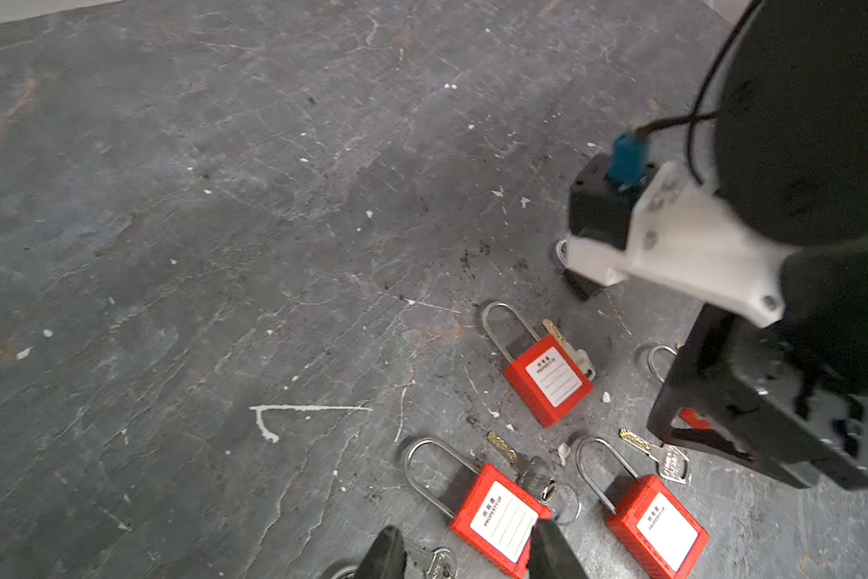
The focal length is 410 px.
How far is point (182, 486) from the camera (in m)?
0.218
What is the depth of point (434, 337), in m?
0.284
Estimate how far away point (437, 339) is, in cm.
28.4
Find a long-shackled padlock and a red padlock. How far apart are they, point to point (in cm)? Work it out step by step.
Long-shackled padlock: pixel (652, 524), depth ≈ 24.0 cm
Red padlock: pixel (551, 386), depth ≈ 26.5 cm
Offset in the image plane ≈ 9.1 cm
Depth offset = 26.5 − 24.0 = 2.5 cm
Distance = √(offset in the image plane² + depth offset²) = √(9.1² + 2.5²) = 9.4 cm
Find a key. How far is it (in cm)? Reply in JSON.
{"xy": [580, 355], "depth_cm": 29.9}
